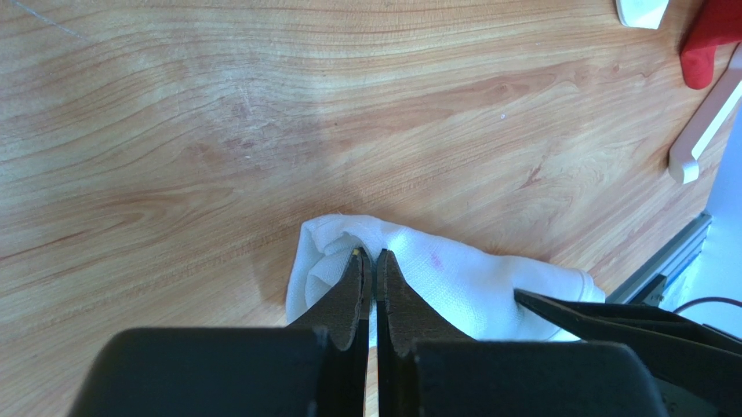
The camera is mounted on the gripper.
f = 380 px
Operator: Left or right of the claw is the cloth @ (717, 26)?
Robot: Right.
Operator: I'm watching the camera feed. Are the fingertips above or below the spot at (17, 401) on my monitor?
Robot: Above.
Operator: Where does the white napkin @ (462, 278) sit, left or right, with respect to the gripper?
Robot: Right.
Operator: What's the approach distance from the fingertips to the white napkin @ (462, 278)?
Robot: 14 millimetres.
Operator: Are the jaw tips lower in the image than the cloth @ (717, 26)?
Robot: Yes.
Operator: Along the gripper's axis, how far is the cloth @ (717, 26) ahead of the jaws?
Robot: 236 millimetres.
